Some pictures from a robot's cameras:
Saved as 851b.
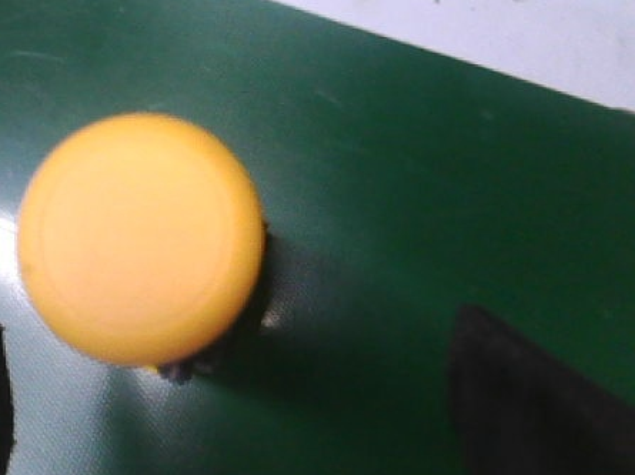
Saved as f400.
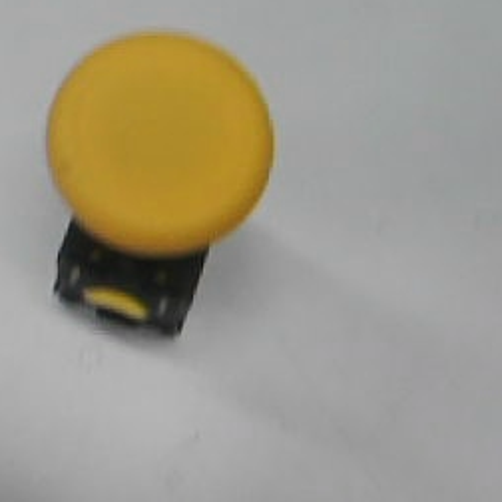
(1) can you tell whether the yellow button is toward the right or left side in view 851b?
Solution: left
